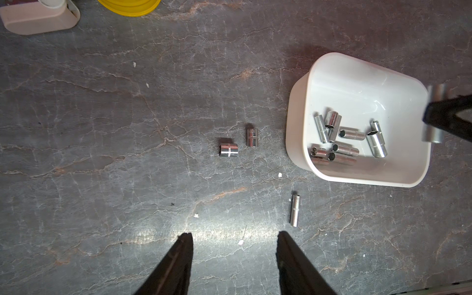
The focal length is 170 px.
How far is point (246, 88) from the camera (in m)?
0.262
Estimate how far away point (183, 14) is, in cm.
23.9
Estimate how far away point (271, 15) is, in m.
0.275
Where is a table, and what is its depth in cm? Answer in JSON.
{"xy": [102, 153], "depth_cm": 21.1}
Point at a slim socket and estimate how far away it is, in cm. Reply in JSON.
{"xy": [294, 210], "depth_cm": 27.6}
